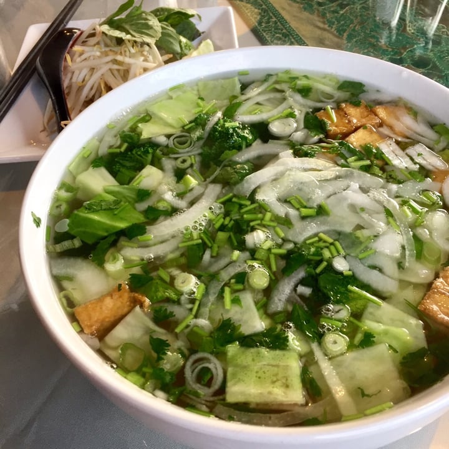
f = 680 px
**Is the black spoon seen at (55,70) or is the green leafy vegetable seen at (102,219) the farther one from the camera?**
The black spoon

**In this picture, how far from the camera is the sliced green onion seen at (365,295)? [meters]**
Around 0.390 m

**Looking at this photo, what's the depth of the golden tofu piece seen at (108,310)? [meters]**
Around 0.389 m

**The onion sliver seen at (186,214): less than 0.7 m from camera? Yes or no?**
Yes

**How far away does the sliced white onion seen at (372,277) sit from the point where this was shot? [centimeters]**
Around 40.0 cm

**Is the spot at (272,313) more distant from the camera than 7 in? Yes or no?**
Yes

